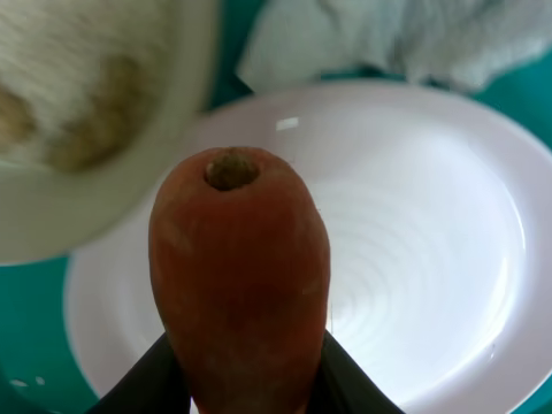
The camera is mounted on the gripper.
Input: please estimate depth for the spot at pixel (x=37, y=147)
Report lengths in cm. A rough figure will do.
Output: 11 centimeters
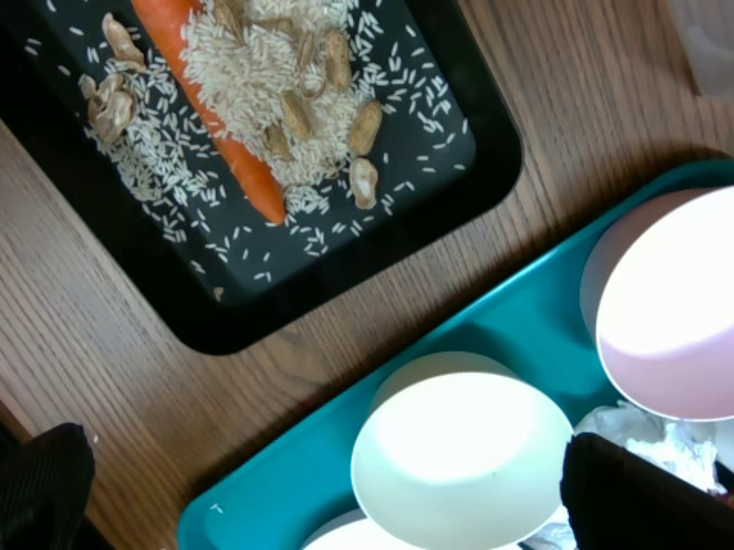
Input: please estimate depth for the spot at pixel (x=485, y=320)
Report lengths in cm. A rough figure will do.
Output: 29 centimeters
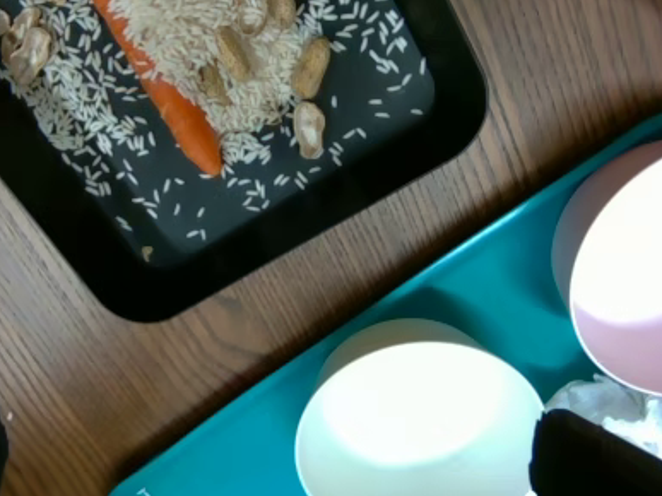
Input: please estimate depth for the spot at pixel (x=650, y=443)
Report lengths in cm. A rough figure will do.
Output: 29 centimeters
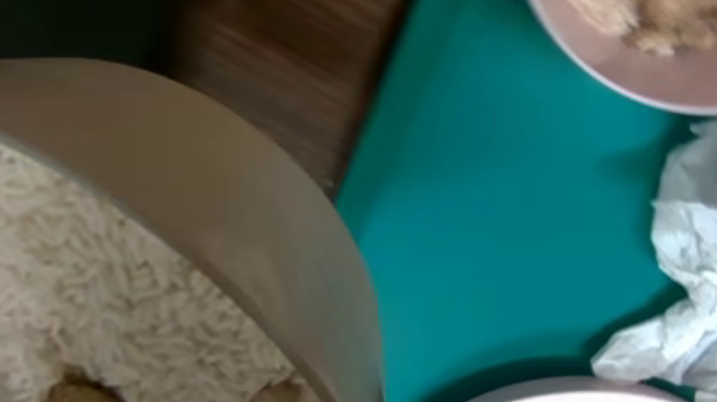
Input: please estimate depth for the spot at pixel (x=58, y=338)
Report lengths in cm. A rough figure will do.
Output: 13 centimeters
